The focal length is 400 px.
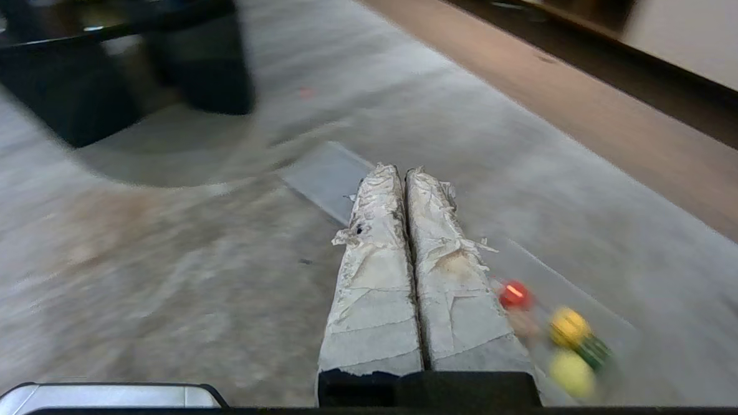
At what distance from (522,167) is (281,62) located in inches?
36.23

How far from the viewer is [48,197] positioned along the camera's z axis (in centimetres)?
104.0

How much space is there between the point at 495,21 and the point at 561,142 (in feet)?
2.389

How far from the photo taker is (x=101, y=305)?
2.681ft

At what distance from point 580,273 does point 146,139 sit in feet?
3.936

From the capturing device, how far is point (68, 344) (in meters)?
0.765

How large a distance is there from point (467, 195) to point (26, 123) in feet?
4.575

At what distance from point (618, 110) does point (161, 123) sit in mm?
1368

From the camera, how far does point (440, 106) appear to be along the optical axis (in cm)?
120.7

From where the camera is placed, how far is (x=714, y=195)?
3.050 ft

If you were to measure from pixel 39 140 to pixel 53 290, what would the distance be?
62.4 centimetres

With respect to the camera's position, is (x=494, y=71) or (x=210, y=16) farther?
(x=494, y=71)

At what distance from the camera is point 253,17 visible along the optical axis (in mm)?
1709

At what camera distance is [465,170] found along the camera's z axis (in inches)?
40.15

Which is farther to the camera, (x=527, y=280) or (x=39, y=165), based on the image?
(x=39, y=165)

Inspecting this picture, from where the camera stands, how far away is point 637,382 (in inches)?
26.33

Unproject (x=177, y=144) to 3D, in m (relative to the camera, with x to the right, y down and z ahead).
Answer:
(-0.557, -0.183, 1.160)

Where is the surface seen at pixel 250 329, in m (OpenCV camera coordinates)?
(-0.228, 0.235, 0.767)

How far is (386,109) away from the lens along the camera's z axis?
1211 millimetres

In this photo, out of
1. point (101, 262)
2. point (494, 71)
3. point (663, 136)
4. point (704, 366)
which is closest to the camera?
point (704, 366)

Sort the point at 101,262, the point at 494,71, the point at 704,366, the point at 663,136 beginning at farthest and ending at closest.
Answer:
the point at 494,71, the point at 663,136, the point at 101,262, the point at 704,366

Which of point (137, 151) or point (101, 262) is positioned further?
point (137, 151)

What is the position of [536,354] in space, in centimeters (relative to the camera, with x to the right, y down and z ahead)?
(29.4, 26.0, 70.5)
